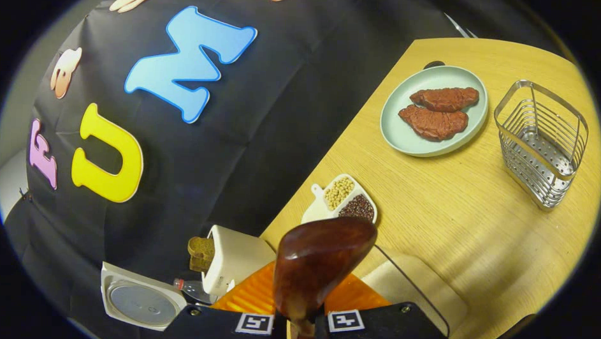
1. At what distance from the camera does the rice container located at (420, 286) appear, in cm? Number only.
16.6
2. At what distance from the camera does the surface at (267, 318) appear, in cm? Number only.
6.3
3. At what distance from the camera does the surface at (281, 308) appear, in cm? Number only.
7.4
